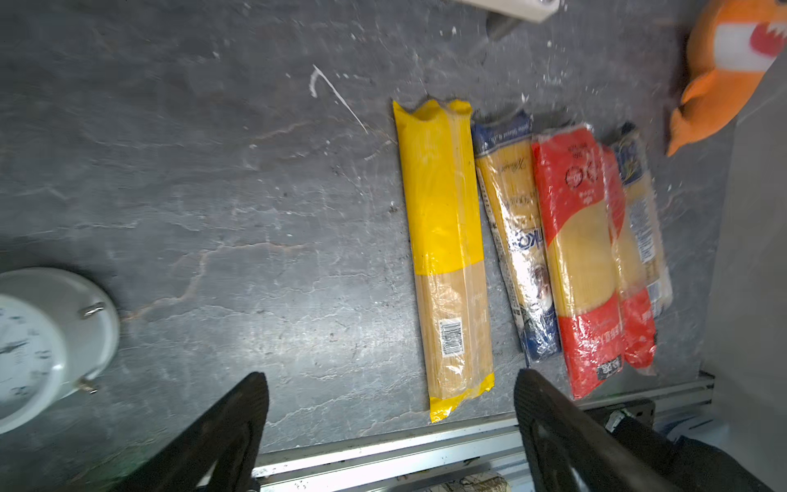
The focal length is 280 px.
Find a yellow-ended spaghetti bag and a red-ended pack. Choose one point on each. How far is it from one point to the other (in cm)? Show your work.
Yellow-ended spaghetti bag: at (435, 142), depth ≈ 26.2 cm
Red-ended pack: at (567, 152), depth ≈ 28.6 cm
Offset across the image ≈ 14.0 cm
Depth offset = 28.6 − 26.2 = 2.4 cm
Straight-line distance = √(offset across the image² + depth offset²) = √(14.0² + 2.4²) = 14.2 cm
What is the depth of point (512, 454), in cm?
37.0
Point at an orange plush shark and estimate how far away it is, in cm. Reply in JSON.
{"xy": [717, 50], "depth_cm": 38.7}
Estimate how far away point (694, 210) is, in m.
0.484
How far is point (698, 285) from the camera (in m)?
0.509
